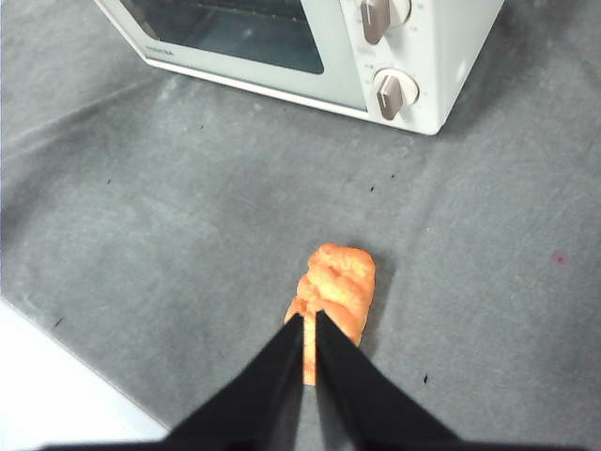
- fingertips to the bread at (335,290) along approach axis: 17.5 cm
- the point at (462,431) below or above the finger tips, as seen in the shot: below
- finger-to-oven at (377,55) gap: 22.8 cm
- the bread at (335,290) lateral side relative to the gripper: right
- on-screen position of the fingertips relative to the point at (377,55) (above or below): below
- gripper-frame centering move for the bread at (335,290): right 2.0 cm, down 9.0 cm
